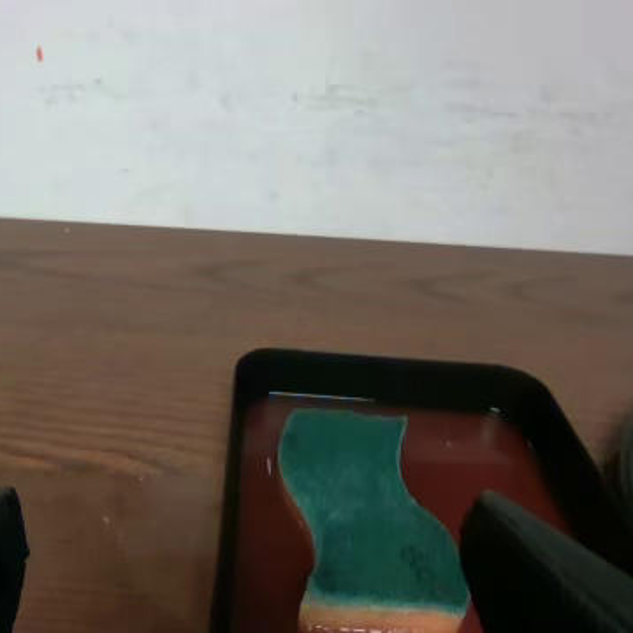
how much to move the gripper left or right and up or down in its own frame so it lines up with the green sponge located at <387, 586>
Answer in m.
right 0.059 metres and down 0.130 metres
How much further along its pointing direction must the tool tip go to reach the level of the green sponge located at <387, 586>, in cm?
9.1 centimetres
